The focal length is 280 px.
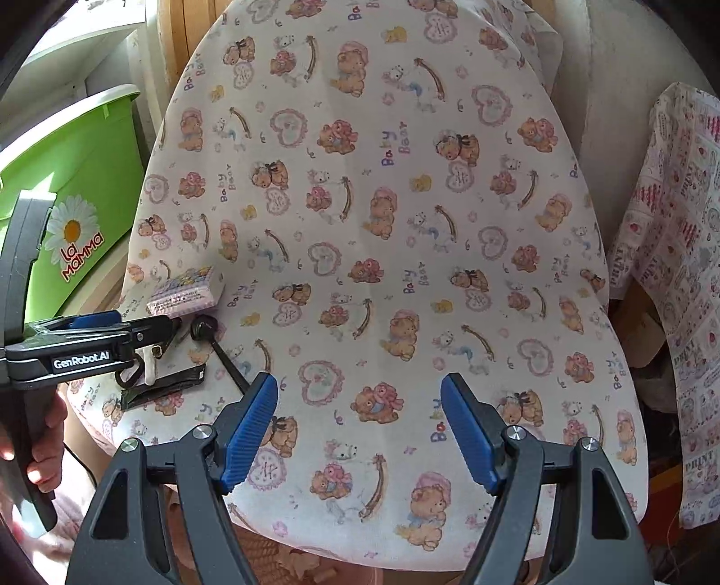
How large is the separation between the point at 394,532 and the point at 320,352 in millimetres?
138

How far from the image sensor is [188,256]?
0.952ft

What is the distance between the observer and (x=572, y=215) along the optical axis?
19.3 cm

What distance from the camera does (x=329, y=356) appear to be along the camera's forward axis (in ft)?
0.666

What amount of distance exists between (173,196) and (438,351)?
309 millimetres

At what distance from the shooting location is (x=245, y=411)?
82 mm

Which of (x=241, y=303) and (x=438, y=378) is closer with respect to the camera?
(x=438, y=378)

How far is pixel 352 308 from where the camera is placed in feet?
0.775

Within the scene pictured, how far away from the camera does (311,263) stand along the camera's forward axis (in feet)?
0.900

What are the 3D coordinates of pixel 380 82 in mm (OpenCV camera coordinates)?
(16, -171, 163)

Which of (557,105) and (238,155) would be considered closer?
(238,155)

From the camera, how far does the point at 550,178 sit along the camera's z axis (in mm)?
181

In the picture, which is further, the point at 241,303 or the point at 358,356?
the point at 241,303

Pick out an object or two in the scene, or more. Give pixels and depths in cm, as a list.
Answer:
- tissue pack (187, 290): 21.7 cm

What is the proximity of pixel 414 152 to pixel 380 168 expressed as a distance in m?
0.033

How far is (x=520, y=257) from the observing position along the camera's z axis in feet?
0.820

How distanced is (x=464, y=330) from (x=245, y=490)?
0.649 ft

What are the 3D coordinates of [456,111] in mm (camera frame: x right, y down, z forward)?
(76, -152, 171)
